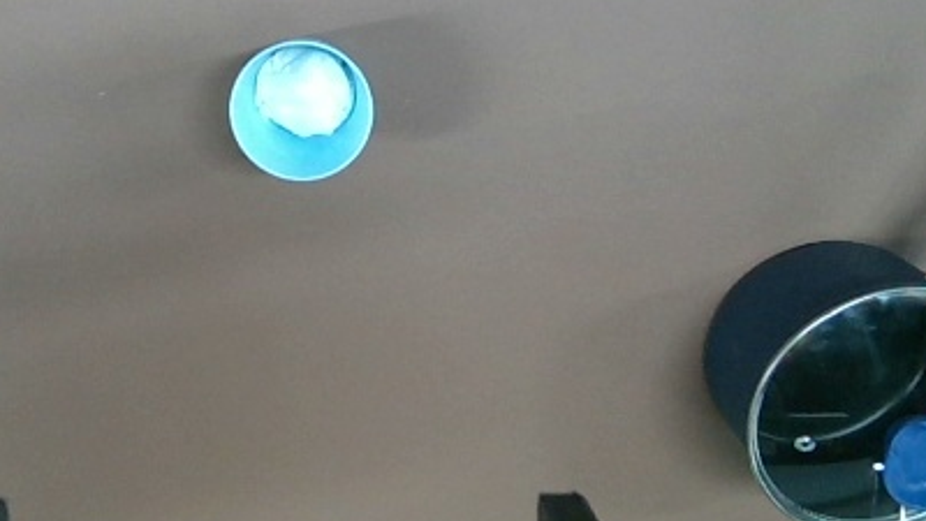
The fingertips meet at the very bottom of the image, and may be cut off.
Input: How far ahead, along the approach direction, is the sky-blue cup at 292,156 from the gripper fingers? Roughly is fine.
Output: 39 cm
